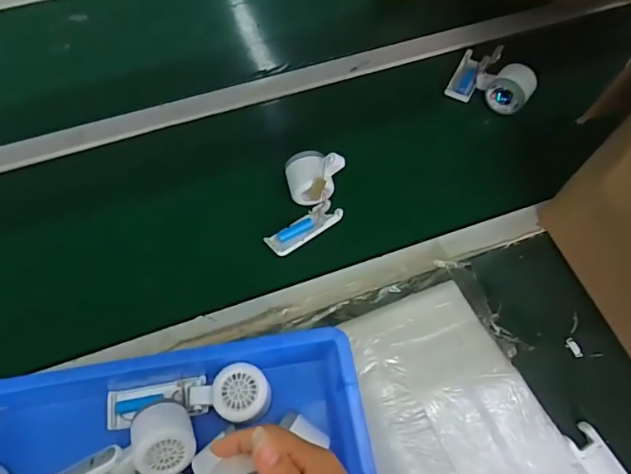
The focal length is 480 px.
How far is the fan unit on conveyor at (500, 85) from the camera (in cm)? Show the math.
Endpoints: (460, 60), (529, 99)
Real size ≈ 12.2 cm
Size in pixels = √((529 - 460)² + (99 - 60)²) = 79 px
Depth = focal length × real size / size in pixels = 480 × 12.2 / 79 = 74.1 cm
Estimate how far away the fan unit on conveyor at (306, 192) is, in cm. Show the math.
Endpoints: (314, 150), (283, 257)
Real size ≈ 14.4 cm
Size in pixels = √((314 - 283)² + (257 - 150)²) = 111 px
Depth = focal length × real size / size in pixels = 480 × 14.4 / 111 = 62.3 cm
